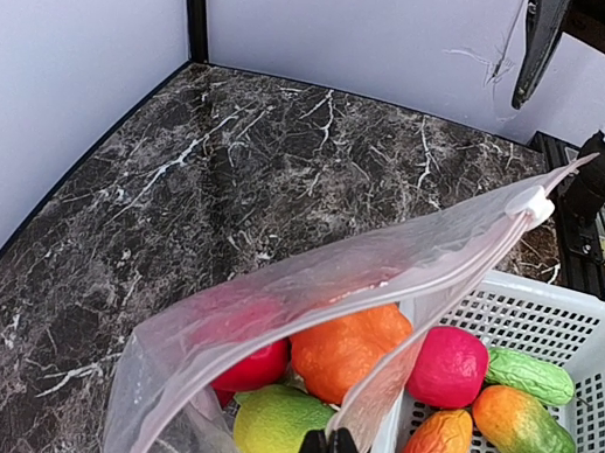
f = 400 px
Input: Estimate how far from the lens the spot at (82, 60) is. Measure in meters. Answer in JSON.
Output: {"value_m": 0.506}
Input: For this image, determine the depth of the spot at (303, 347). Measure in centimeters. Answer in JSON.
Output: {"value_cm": 21.8}
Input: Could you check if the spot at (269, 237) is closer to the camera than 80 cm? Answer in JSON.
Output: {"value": true}
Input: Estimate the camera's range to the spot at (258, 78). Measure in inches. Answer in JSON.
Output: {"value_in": 28.2}
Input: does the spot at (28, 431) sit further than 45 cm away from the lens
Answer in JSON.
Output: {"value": false}
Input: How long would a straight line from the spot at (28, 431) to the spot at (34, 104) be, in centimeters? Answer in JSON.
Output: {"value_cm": 40.7}
